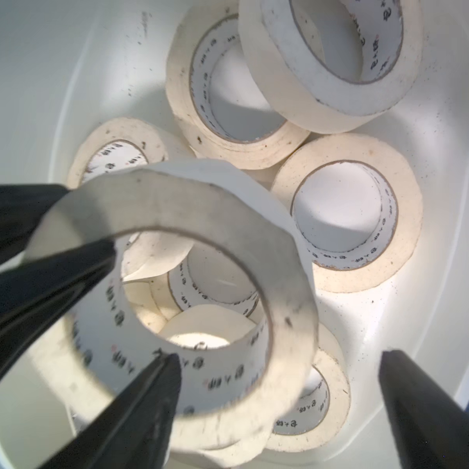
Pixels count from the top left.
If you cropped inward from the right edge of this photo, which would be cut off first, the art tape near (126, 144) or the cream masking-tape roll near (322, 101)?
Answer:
The cream masking-tape roll
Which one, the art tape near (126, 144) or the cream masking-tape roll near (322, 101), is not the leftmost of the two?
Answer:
The cream masking-tape roll
